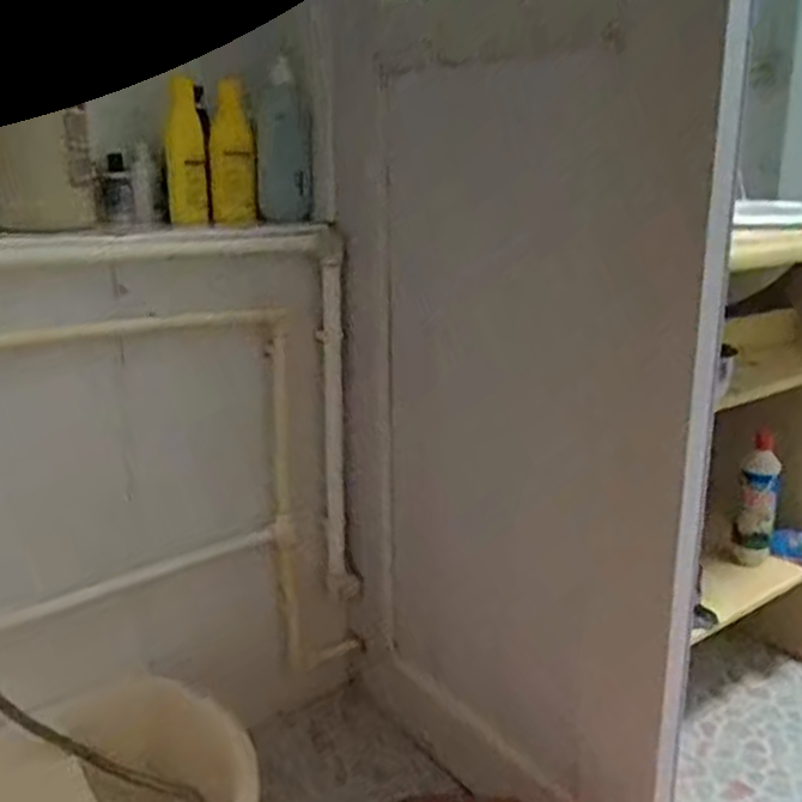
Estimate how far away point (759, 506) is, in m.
1.315
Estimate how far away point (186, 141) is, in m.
1.089
